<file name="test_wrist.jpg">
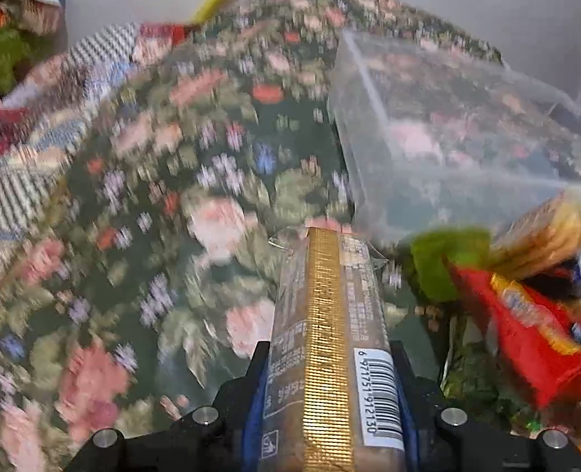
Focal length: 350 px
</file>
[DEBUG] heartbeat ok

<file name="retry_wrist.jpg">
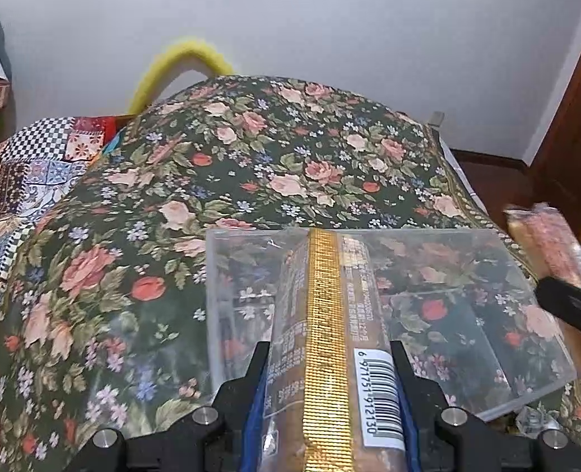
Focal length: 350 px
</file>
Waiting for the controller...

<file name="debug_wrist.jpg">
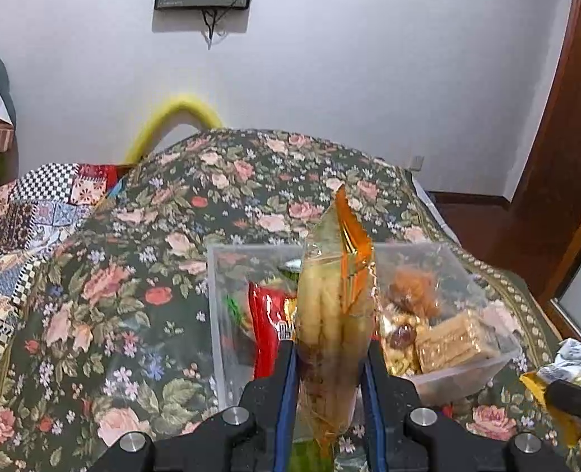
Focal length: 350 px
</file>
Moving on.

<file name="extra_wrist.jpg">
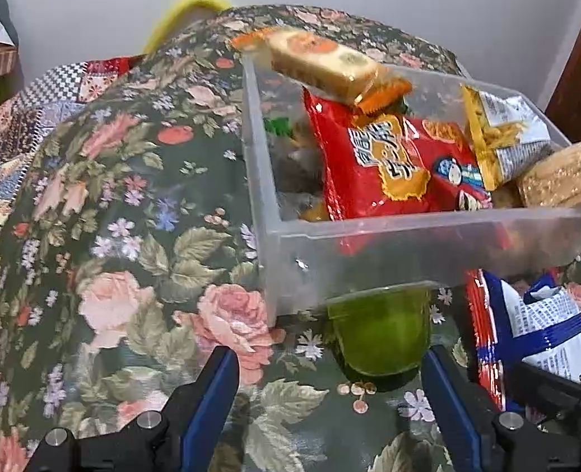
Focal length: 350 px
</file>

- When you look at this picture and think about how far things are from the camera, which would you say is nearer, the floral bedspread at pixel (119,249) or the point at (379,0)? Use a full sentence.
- Of the two, the floral bedspread at pixel (119,249) and the point at (379,0), the one nearest the camera is the floral bedspread at pixel (119,249).
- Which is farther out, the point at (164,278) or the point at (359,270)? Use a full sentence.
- Of the point at (164,278) and the point at (359,270), the one sitting further away is the point at (164,278).
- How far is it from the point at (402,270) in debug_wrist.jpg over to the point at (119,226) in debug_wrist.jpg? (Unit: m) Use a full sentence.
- Measured in 3D, the distance from the point at (402,270) in debug_wrist.jpg to the point at (119,226) in debug_wrist.jpg is 0.418 m.
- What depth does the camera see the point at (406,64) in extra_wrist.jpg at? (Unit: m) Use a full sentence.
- The camera sees the point at (406,64) in extra_wrist.jpg at a depth of 0.560 m.
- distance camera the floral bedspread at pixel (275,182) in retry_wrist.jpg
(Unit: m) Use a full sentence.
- The floral bedspread at pixel (275,182) in retry_wrist.jpg appears at a camera distance of 0.500 m.
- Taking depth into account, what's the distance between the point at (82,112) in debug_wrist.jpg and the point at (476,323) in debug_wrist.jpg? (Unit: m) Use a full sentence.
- The straight-line distance between the point at (82,112) in debug_wrist.jpg and the point at (476,323) in debug_wrist.jpg is 1.677 m.
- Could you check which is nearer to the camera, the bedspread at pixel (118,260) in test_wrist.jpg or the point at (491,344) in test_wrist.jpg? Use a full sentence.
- Checking the bedspread at pixel (118,260) in test_wrist.jpg against the point at (491,344) in test_wrist.jpg, the one with less depth is the point at (491,344) in test_wrist.jpg.
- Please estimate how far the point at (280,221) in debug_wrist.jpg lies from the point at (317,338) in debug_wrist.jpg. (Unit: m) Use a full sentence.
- Going straight from the point at (280,221) in debug_wrist.jpg to the point at (317,338) in debug_wrist.jpg covers 0.496 m.
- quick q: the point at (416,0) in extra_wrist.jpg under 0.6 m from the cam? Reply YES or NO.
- NO
